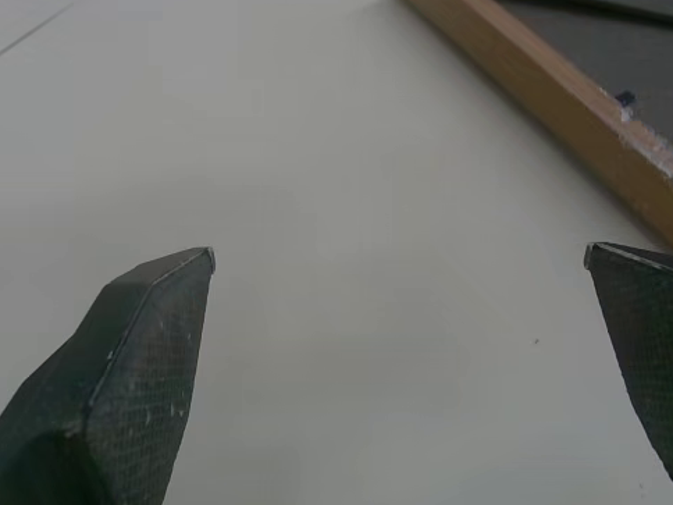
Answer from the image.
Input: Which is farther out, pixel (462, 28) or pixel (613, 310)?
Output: pixel (462, 28)
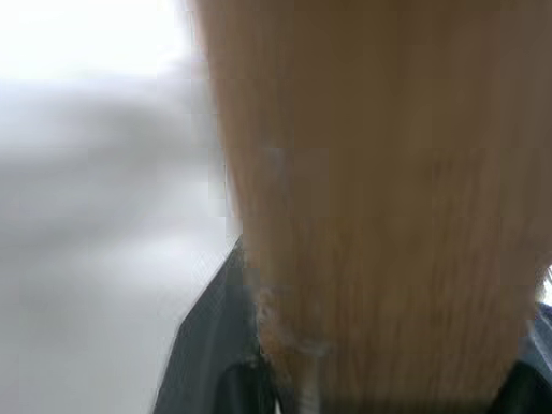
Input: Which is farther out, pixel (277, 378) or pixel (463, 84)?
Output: pixel (277, 378)
